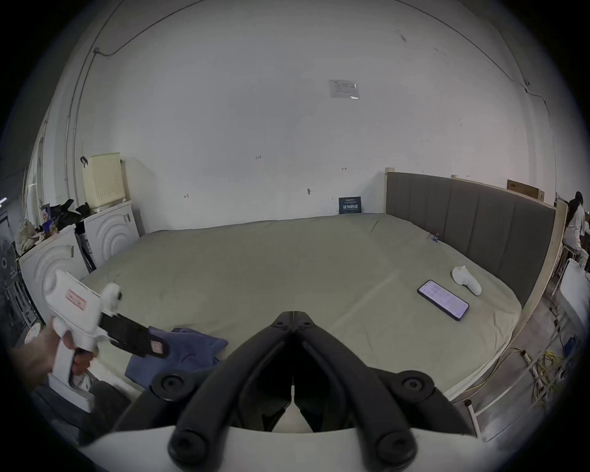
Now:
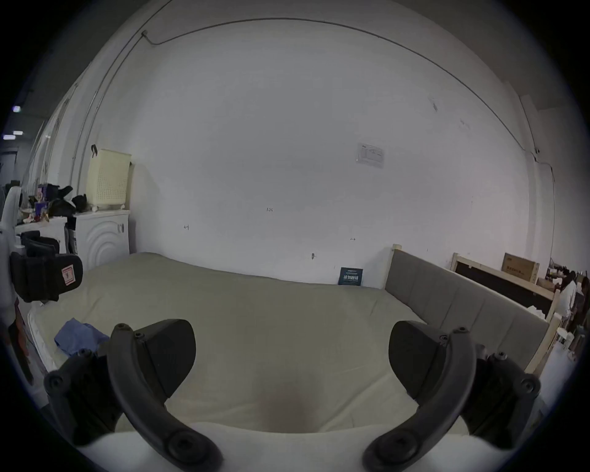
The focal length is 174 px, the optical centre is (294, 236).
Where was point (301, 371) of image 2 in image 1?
[305, 280]
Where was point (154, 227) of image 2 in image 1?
[157, 208]
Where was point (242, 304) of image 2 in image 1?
[247, 242]
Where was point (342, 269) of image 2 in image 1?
[340, 200]
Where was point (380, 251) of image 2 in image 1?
[374, 176]
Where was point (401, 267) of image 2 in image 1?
[396, 187]
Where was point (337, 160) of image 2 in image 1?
[312, 99]
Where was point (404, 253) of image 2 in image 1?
[396, 173]
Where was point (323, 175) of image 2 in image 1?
[301, 115]
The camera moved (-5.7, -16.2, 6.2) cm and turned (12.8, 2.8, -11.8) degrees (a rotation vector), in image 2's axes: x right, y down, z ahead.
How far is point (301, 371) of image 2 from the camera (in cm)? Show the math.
In image 1: (305, 280)
Lens distortion: too large to triangulate
Depth by eye ~ 43.6 cm
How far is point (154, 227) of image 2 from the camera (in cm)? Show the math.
In image 1: (157, 208)
Lens distortion: too large to triangulate
Depth by eye ~ 116.8 cm
